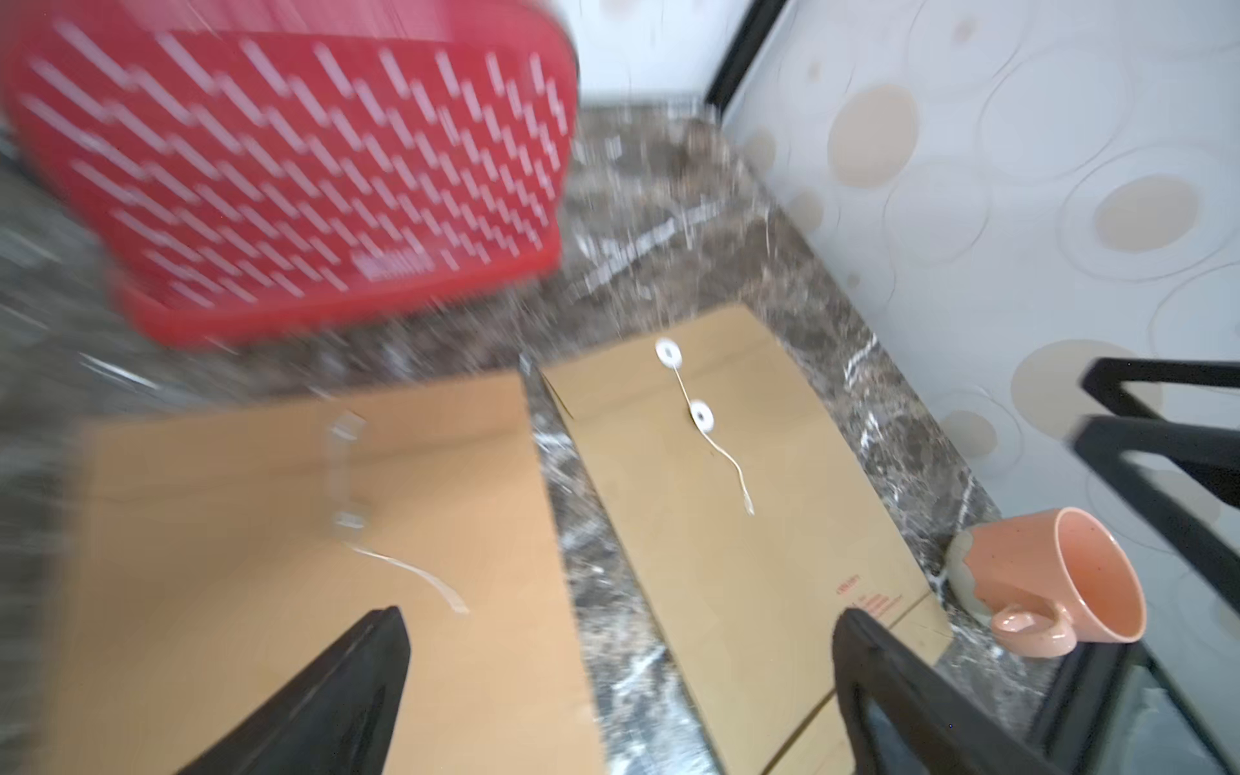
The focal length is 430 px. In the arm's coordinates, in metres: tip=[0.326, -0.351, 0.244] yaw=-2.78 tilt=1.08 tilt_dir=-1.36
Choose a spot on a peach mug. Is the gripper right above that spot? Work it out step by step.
Peach mug: pixel (1047, 582)
Where the gripper would land: (523, 676)
Error right in the picture ~ 0.376 m
Error up in the picture ~ 0.055 m
Picture right, in the arm's axes = (cos(yaw), sin(yaw)) = (cos(-2.78), sin(-2.78)) = (-0.935, -0.354)
Picture up, in the arm's axes = (-sin(yaw), cos(yaw)) = (0.354, -0.935)
Move = error right * picture right + error up * picture up = 0.376 * (-0.935, -0.354) + 0.055 * (0.354, -0.935) = (-0.332, -0.185) m
Goal = tip + move = (0.326, -0.351) + (-0.332, -0.185) = (-0.006, -0.536) m
Length of the move = sqrt((-0.332)**2 + (-0.185)**2) = 0.380 m
Lined up (within 0.02 m)? 0.380 >= 0.02, so no
